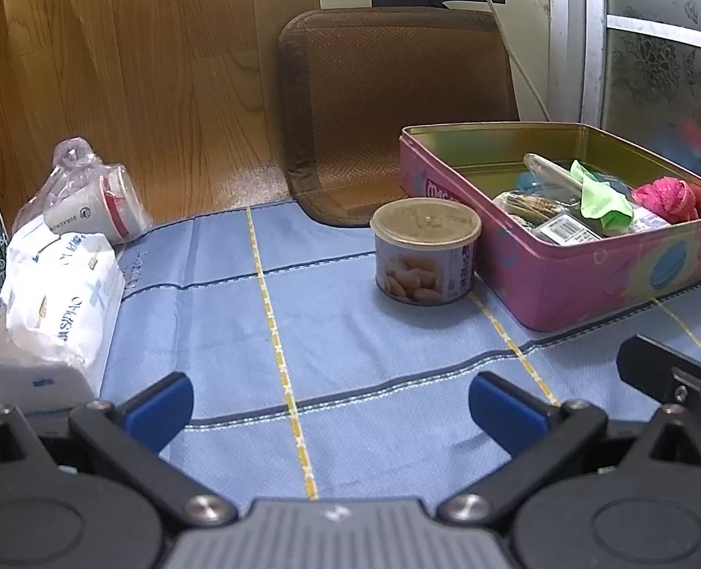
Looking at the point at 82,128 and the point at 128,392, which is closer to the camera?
the point at 128,392

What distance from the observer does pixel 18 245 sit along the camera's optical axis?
0.774 feet

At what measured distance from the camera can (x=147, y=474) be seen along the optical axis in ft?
0.223

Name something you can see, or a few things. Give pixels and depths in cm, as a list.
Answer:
- round can (424,249): 29.4 cm
- pink knitted ball (667,199): 36.6 cm
- pink tin box (587,275): 26.6 cm
- bagged paper cup (95,210): 40.5 cm
- brown mat (398,103): 53.2 cm
- green cloth (600,198): 32.9 cm

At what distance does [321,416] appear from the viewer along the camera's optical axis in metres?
0.238

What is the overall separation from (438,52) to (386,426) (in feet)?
1.608

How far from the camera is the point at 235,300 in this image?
0.335m

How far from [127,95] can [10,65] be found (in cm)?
16.7

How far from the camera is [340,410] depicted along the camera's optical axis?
0.794 feet

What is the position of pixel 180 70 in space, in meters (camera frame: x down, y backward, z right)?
(-0.254, -0.453, -0.201)

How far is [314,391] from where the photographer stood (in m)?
0.254

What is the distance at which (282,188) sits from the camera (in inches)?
20.94

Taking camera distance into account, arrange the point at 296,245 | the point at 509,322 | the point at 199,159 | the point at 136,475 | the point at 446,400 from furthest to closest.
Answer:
1. the point at 199,159
2. the point at 296,245
3. the point at 509,322
4. the point at 446,400
5. the point at 136,475

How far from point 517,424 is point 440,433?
0.123 m

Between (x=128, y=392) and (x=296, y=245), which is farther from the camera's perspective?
(x=296, y=245)

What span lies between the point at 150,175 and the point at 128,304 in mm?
236

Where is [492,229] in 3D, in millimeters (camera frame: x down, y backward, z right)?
(-39, -308, 103)

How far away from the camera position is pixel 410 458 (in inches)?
8.43
